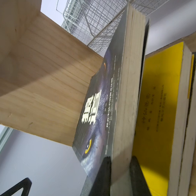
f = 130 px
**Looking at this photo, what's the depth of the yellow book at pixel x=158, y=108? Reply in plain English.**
Somewhere near 4.9 in.

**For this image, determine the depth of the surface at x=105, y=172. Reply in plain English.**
Approximately 3.0 in.

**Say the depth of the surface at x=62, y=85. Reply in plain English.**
10.9 in, roughly.

